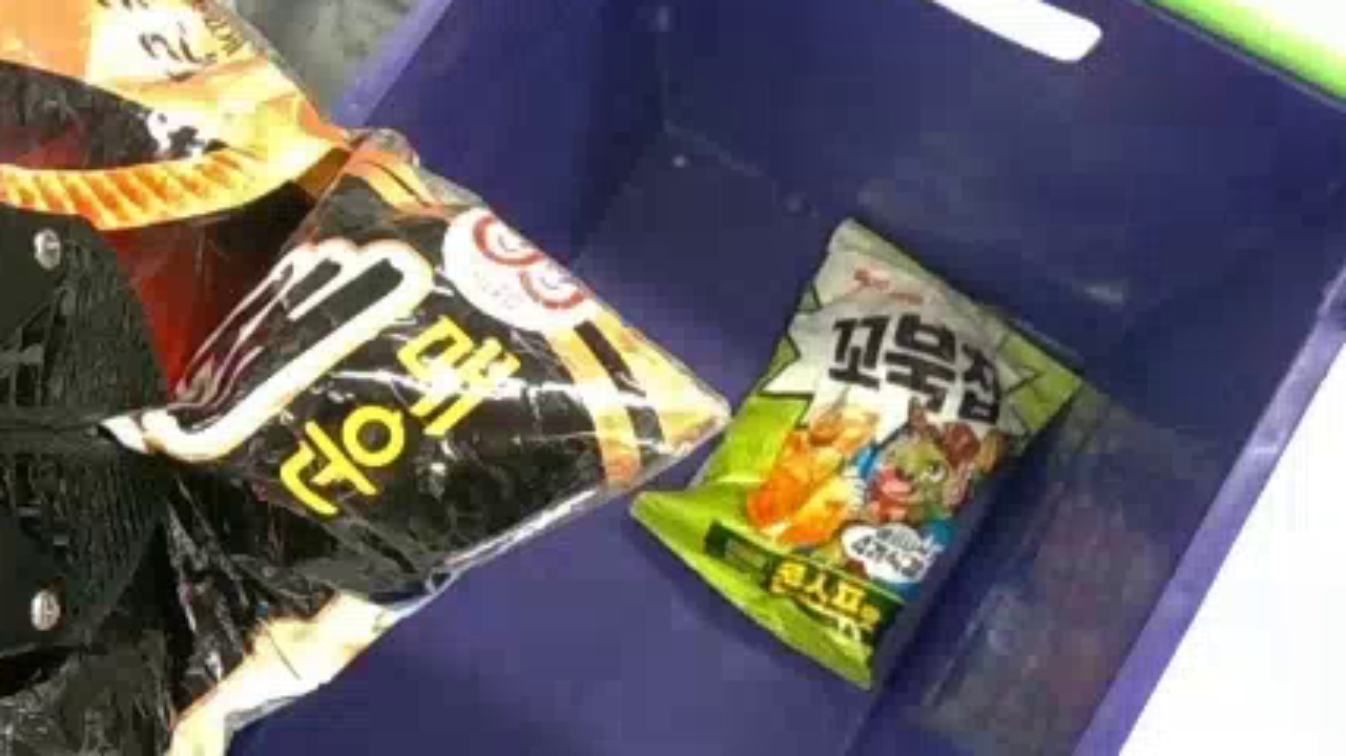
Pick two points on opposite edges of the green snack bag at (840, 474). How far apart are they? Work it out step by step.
Physical size ≈ 12.6 cm
Edge pixels: (744, 606), (970, 299)
Size in pixels = √((970 − 744)² + (606 − 299)²) = 381 px
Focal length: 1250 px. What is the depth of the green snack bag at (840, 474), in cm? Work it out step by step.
Distance from the camera = focal length × physical size ÷ size in pixels = 1250 × 12.6 ÷ 381 = 41.3 cm
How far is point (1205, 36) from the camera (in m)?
0.265
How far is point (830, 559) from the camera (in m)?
0.395
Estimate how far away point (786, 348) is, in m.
0.413
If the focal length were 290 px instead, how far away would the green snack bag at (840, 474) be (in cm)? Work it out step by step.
Distance from the camera = focal length × physical size ÷ size in pixels = 290 × 12.6 ÷ 381 = 9.6 cm
